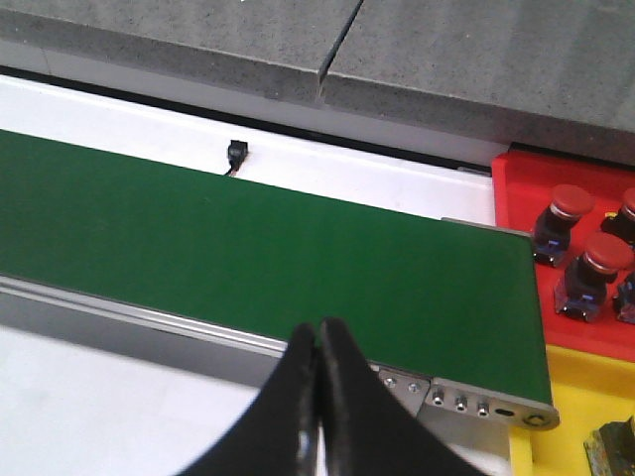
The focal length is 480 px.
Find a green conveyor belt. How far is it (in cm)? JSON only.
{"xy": [435, 297], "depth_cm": 35.5}
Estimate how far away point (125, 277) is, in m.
0.35
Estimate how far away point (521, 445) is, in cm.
32.2
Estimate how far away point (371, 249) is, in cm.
38.5
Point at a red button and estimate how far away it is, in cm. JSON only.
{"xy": [571, 198], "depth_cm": 43.0}
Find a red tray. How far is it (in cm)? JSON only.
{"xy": [526, 178], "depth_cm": 55.1}
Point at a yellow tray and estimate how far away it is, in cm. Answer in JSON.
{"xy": [593, 386], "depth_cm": 38.0}
